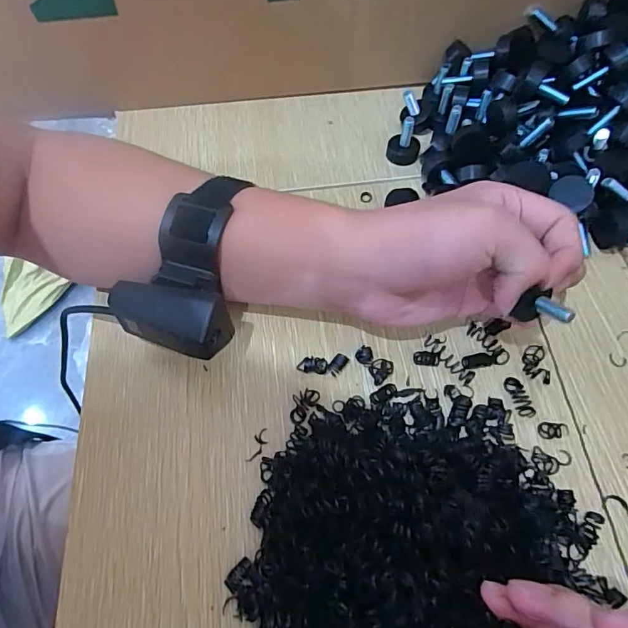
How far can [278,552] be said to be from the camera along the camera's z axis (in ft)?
0.714

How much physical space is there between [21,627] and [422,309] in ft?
1.219

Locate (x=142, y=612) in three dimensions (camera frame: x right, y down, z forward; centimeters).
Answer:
(-8.3, 14.4, 21.8)

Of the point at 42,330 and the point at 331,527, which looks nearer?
the point at 331,527

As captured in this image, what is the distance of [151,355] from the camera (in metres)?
0.284

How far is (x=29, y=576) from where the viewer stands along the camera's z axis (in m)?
0.336

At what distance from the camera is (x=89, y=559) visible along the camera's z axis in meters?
0.228

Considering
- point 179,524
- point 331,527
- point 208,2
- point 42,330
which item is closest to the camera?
point 331,527

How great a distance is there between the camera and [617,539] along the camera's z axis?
24.0 centimetres

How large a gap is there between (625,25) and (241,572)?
0.447 metres

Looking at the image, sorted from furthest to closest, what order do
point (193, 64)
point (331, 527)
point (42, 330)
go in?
1. point (42, 330)
2. point (193, 64)
3. point (331, 527)

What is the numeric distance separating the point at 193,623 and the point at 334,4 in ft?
1.318

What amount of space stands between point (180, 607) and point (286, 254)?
0.183 meters

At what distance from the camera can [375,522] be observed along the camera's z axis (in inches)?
8.51

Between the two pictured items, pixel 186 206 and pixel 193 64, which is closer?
pixel 186 206

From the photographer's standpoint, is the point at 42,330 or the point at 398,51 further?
the point at 42,330

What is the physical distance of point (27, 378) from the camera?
1.075m

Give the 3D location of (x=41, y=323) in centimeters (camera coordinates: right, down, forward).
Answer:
(-68.6, 2.4, 110.4)

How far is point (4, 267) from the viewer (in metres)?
1.177

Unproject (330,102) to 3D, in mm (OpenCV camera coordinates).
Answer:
(13, -186, 406)

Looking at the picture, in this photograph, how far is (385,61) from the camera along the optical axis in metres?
0.382

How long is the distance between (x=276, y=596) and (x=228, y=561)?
31 mm

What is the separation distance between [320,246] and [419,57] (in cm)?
23.7
